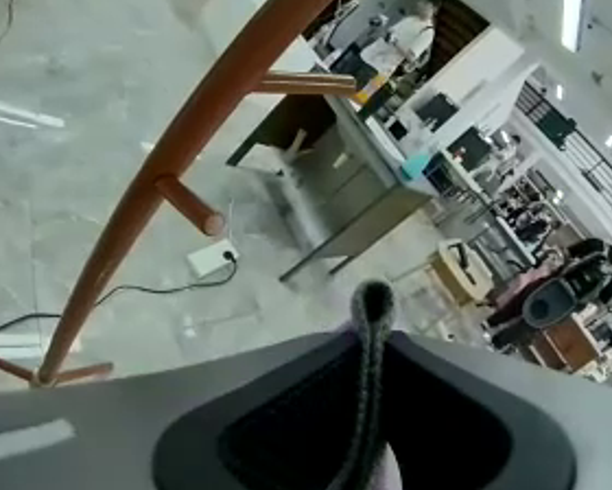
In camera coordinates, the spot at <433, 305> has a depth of 252 cm.
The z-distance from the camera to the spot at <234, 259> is 149 cm.
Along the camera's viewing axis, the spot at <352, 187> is 146 cm out.
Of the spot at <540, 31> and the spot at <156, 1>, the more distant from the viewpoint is the spot at <540, 31>.
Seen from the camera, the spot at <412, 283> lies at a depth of 249 cm.
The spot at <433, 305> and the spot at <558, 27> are 336 cm apart.
